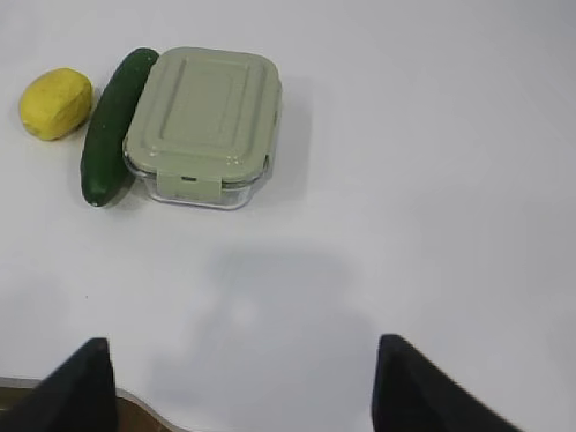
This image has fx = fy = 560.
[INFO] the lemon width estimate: 65 mm
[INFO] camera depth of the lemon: 453 mm
